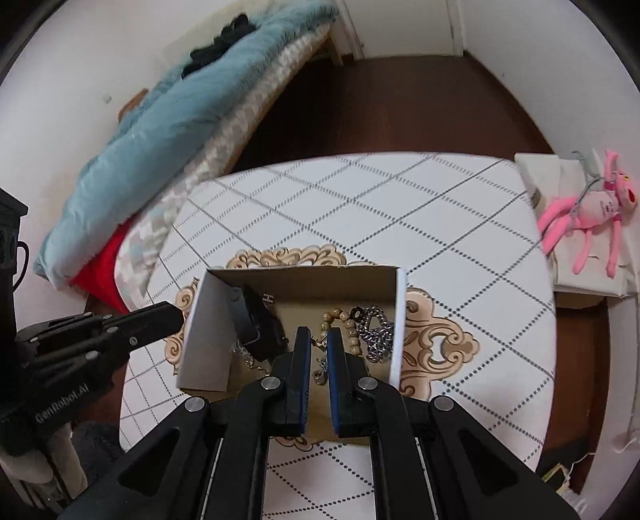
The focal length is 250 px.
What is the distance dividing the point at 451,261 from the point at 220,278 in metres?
0.221

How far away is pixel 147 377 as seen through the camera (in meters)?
0.273

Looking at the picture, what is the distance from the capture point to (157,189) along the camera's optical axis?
0.408m

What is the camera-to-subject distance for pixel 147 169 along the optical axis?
0.367 meters

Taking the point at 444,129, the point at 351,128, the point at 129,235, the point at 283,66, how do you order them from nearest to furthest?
the point at 129,235 → the point at 283,66 → the point at 444,129 → the point at 351,128

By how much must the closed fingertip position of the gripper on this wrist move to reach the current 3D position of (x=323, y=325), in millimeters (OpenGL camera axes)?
(4, -13, -93)

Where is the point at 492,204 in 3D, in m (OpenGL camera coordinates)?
(0.194, 0.075, -0.216)

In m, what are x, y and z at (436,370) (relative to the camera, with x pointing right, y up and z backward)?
(0.099, -0.083, -0.178)

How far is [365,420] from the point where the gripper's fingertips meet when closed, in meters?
0.066

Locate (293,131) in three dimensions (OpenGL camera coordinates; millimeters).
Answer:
(-130, 749, -1156)

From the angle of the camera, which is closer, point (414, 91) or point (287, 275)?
point (287, 275)

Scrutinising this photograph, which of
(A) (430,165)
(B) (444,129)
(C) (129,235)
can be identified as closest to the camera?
(A) (430,165)

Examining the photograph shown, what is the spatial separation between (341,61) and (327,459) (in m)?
2.230

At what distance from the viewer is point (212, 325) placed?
217 mm

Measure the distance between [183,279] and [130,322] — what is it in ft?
0.737

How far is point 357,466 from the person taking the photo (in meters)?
0.163

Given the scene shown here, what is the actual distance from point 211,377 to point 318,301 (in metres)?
0.130

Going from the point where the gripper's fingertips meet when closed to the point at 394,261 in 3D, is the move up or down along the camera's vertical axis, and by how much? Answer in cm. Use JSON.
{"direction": "up", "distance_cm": 4.7}

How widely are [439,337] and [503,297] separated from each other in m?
0.074

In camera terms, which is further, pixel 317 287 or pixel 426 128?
pixel 426 128

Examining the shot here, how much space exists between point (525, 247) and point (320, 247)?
0.739 ft

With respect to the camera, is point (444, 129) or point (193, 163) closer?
point (193, 163)

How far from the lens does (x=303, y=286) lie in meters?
0.210

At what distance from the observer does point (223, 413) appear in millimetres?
65

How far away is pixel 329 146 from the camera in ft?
3.309

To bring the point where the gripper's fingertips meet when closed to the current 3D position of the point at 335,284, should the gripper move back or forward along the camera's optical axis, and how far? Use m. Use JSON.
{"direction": "forward", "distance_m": 0.067}

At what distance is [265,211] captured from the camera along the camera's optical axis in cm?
31.8
